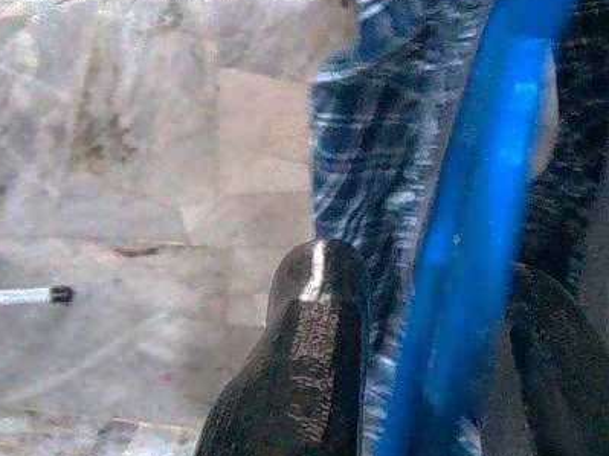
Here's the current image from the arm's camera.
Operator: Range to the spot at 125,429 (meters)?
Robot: The spot at 125,429 sits 0.86 meters from the camera.
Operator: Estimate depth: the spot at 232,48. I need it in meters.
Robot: The z-distance from the camera to the spot at 232,48 is 1.40 meters.
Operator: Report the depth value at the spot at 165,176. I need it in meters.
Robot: The spot at 165,176 is at a depth of 1.16 meters.
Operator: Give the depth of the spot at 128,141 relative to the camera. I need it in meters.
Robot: From the viewpoint of this photo, the spot at 128,141 is 1.24 meters away.
